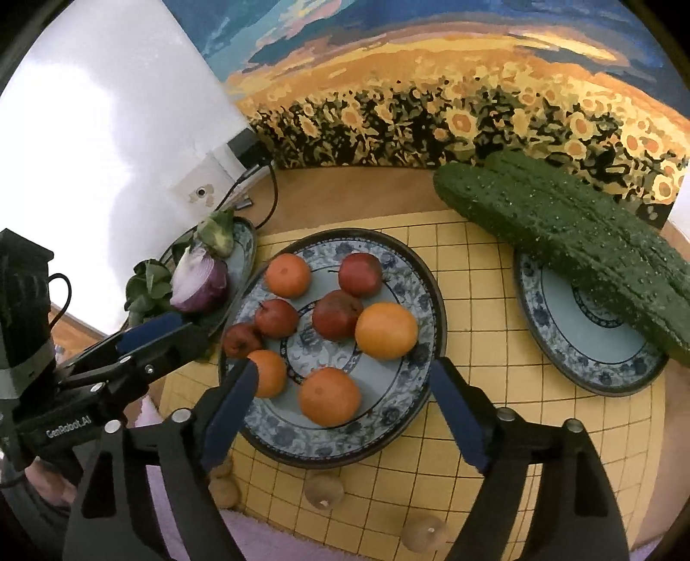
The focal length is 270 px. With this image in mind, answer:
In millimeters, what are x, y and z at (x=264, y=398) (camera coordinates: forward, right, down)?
(166, -56, 75)

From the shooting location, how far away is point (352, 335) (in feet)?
0.534

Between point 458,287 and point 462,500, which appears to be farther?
point 458,287

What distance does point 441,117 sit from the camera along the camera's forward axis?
180 millimetres

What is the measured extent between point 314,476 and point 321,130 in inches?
12.60

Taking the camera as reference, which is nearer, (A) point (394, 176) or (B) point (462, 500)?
(B) point (462, 500)

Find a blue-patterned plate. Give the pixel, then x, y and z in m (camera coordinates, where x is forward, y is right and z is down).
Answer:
(414,276), at (0.170, 0.045, -0.008)

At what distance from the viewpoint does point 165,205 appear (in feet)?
1.061

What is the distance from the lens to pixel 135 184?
10.86 inches

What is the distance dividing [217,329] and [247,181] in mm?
243

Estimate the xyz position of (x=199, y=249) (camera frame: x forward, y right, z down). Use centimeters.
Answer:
(25.6, -16.0, -4.4)

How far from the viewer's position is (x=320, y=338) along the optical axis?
0.187 m

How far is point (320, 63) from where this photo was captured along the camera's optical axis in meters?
0.178

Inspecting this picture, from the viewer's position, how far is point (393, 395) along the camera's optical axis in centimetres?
14.4

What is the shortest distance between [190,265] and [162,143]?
21.3 cm

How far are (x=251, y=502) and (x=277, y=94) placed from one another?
0.394 meters

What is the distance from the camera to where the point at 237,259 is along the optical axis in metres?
0.275

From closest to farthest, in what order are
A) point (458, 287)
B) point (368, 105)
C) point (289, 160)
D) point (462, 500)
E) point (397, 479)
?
point (462, 500) → point (397, 479) → point (458, 287) → point (368, 105) → point (289, 160)
